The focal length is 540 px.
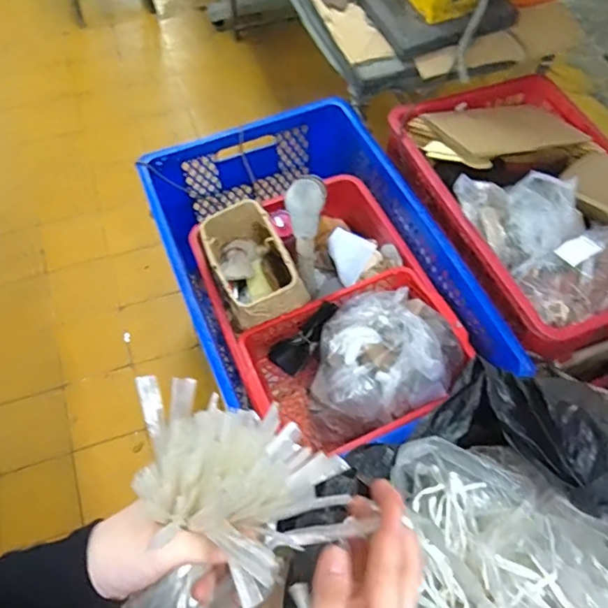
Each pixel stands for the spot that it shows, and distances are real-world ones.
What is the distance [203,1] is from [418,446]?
7.129 feet

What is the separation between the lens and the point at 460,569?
0.608 metres

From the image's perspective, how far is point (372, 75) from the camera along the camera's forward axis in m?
1.145

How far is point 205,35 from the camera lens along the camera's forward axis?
7.212ft

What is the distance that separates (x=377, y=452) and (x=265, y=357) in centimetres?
50.1

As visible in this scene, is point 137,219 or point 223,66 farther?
point 223,66

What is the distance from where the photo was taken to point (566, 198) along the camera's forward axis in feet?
3.192

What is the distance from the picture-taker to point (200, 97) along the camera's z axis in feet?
7.272

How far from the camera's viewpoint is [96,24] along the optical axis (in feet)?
7.130

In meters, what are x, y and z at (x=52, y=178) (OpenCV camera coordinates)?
(-0.868, -0.433, 1.881)

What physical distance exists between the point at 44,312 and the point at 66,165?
1.872 ft

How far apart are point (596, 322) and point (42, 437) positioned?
4.461ft

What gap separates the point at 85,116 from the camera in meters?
2.005

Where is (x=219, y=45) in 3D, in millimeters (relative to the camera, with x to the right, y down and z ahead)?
(-340, -1045, 2198)

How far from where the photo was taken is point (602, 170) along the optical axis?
3.431 ft

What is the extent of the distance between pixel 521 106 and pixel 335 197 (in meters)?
0.466

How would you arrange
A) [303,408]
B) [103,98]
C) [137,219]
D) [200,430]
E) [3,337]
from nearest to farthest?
[200,430]
[303,408]
[3,337]
[137,219]
[103,98]

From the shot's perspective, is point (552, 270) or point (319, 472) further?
point (552, 270)

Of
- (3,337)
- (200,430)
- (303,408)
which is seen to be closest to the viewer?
(200,430)

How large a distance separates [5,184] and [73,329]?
621mm

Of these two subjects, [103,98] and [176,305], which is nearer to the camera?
[176,305]

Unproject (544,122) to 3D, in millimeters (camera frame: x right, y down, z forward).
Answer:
(503, -380, 1141)

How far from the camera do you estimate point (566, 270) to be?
0.948 m
